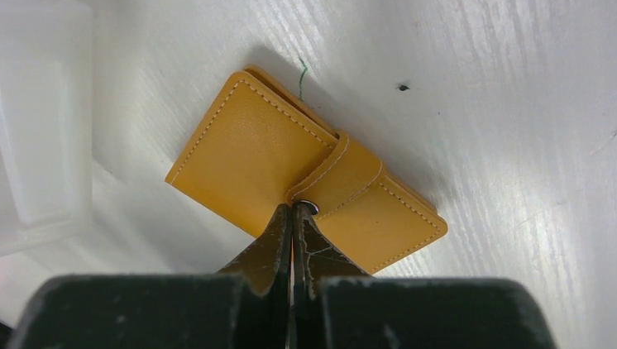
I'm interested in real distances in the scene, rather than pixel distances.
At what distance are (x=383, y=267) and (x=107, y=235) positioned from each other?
170 mm

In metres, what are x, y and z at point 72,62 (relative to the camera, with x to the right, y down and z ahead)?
(-0.076, -0.036, 0.111)

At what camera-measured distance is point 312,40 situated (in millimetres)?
114

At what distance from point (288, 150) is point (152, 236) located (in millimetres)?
122

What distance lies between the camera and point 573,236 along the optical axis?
0.15 metres

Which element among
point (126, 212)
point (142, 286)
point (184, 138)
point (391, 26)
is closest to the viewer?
point (142, 286)

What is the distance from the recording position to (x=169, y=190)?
0.18m

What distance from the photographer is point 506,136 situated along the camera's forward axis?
0.401ft

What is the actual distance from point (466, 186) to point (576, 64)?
0.05 m

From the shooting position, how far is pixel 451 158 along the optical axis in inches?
5.22

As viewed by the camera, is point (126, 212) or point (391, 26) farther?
point (126, 212)

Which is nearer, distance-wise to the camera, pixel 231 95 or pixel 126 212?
pixel 231 95

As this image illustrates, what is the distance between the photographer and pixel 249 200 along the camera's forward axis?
15.7cm

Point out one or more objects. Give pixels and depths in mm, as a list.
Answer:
- tabletop (526, 136): 121 mm
- card holder (269, 152): 139 mm

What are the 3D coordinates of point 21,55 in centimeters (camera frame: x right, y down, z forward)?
(-8.2, -3.4, 9.8)

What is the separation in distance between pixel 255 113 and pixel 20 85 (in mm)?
73

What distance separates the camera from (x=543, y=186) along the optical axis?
133mm

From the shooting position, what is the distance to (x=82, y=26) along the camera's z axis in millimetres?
107
